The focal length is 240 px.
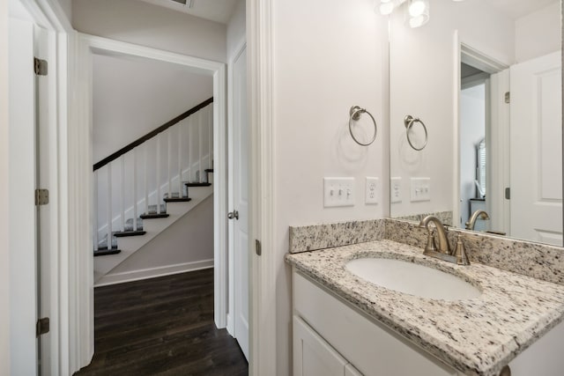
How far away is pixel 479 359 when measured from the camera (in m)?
0.39

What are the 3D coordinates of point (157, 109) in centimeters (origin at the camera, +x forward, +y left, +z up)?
(352, 185, 117)

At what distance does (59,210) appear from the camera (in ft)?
4.48

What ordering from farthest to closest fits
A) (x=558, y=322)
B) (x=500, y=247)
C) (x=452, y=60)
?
1. (x=452, y=60)
2. (x=500, y=247)
3. (x=558, y=322)

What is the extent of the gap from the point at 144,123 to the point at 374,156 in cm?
345

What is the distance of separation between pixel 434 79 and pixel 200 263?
3166mm

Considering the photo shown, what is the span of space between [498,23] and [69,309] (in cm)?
252

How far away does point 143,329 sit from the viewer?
72.9 inches

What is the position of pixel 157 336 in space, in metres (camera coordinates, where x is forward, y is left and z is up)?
(1.76, 0.93, -1.11)

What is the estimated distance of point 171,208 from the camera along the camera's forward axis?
9.95ft

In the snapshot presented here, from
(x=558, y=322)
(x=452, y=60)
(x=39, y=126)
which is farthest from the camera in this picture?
(x=39, y=126)

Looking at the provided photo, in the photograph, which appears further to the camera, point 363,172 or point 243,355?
point 243,355

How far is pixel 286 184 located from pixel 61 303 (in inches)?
59.9

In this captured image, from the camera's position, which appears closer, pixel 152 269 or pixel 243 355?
pixel 243 355

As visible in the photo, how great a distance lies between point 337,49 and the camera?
107 centimetres

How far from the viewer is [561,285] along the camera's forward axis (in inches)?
25.9

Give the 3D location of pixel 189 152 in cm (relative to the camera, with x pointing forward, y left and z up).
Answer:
(342, 134, 51)

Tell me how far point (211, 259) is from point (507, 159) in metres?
3.22

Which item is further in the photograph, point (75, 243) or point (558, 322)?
point (75, 243)

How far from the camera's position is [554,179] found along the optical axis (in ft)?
2.38

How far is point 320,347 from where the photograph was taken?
30.0 inches

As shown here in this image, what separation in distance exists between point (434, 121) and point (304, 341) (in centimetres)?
111

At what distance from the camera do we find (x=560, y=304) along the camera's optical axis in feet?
1.83
